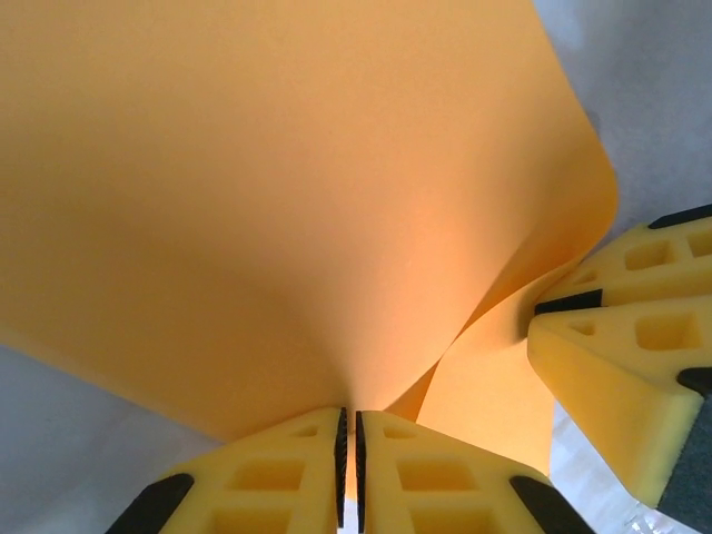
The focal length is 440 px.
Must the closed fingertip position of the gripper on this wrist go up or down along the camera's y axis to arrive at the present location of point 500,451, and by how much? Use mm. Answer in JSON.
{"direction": "down", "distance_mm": 18}

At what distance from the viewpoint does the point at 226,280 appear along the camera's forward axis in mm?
71

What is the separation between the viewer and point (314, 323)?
8.2 centimetres

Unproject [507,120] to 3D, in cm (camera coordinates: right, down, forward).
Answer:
(3.2, -3.0, 8.7)

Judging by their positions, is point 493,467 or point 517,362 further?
point 517,362

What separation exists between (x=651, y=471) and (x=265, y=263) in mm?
80

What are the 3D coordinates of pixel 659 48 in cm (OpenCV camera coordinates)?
(7.2, -5.2, 10.1)

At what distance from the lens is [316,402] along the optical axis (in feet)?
0.293

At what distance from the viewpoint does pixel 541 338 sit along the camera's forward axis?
10.2 cm

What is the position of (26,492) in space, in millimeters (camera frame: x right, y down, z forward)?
(-51, 35, 68)

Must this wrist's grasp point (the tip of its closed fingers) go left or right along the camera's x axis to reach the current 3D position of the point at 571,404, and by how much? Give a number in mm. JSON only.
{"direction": "right", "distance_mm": 49}

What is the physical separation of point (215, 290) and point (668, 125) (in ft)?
0.394

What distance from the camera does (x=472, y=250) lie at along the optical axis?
9.5cm

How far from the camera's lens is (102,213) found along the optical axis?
0.060m

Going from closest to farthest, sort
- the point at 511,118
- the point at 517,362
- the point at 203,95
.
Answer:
1. the point at 203,95
2. the point at 511,118
3. the point at 517,362

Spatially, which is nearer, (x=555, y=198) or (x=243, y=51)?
(x=243, y=51)

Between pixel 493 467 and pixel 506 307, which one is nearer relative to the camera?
pixel 493 467

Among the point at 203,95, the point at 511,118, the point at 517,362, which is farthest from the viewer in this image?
the point at 517,362

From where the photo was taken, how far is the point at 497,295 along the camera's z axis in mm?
103

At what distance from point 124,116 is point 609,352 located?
9.2cm

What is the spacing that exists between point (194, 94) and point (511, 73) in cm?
5.9

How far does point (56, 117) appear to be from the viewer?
54 mm

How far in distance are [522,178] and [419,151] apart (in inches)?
1.12

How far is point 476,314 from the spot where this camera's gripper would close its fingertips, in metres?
0.039

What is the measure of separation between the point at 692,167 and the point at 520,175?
71 mm

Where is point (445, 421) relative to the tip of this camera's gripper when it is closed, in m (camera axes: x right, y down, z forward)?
(0.024, 0.004, 0.017)

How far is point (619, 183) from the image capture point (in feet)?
0.366
